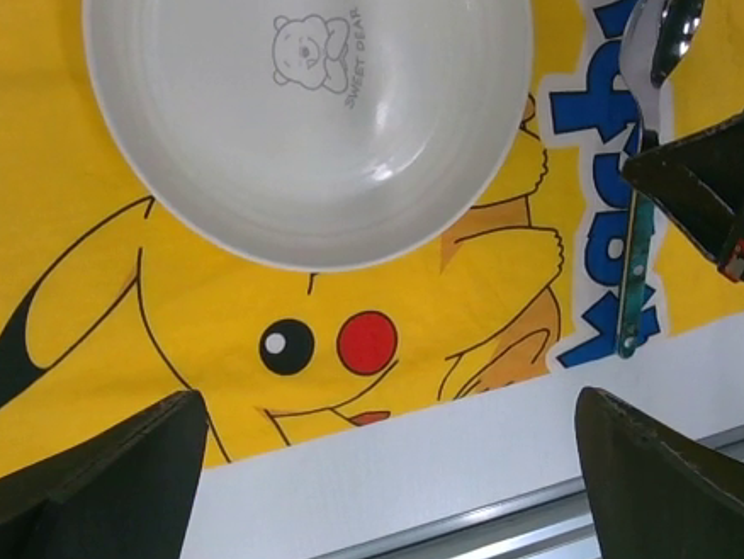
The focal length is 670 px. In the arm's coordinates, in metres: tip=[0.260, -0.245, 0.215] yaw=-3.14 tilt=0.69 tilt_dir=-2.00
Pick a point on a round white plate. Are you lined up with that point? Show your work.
Round white plate: at (310, 73)
Spot straight below the gripper: (269, 271)
Offset right in the picture ≈ 0.027 m
Offset up in the picture ≈ 0.089 m
Picture right, in the arm's axes = (cos(yaw), sin(yaw)) = (cos(-3.14), sin(-3.14)) = (-1.000, -0.002)
Picture up, in the arm's axes = (-sin(yaw), cos(yaw)) = (0.002, -1.000)
Move = offset right * picture right + offset up * picture up = 0.027 * (-1.000, -0.002) + 0.089 * (0.002, -1.000) = (-0.027, -0.089) m
Goal = tip + move = (0.260, -0.245) + (-0.027, -0.089) = (0.233, -0.334) m
Length of the move = sqrt((-0.027)^2 + (-0.089)^2) = 0.093 m
Lined up (within 0.02 m)? 0.093 >= 0.02, so no
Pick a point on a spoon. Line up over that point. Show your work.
Spoon: at (665, 22)
Spot straight below the gripper: (269, 271)
Offset right in the picture ≈ 0.184 m
Offset up in the picture ≈ 0.111 m
Picture right, in the arm's axes = (cos(yaw), sin(yaw)) = (cos(-3.14), sin(-3.14)) = (-1.000, -0.002)
Picture up, in the arm's axes = (-sin(yaw), cos(yaw)) = (0.002, -1.000)
Move = offset right * picture right + offset up * picture up = 0.184 * (-1.000, -0.002) + 0.111 * (0.002, -1.000) = (-0.184, -0.111) m
Goal = tip + move = (0.260, -0.245) + (-0.184, -0.111) = (0.076, -0.356) m
Length of the move = sqrt((-0.184)^2 + (-0.111)^2) = 0.215 m
Lined up before the move (within 0.02 m)? 0.215 >= 0.02, so no
